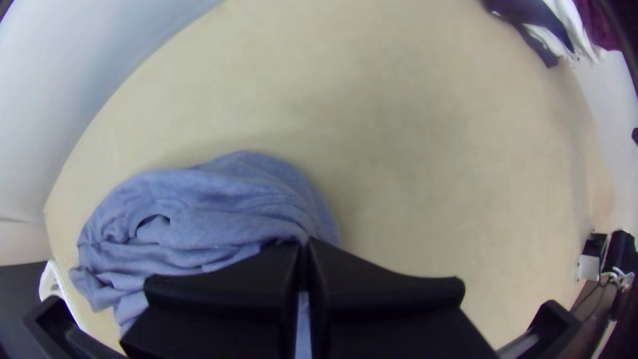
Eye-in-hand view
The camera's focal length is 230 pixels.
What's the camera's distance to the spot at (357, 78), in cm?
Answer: I'd say 21.3 cm.
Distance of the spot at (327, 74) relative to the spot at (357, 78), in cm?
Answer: About 3.1 cm apart.
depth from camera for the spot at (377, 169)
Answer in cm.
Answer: About 20.3 cm from the camera.
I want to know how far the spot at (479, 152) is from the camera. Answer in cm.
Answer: I'd estimate 19.1 cm.
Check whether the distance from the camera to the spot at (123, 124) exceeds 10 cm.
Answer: yep
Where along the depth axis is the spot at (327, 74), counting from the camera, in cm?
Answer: Roughly 21.6 cm from the viewpoint.
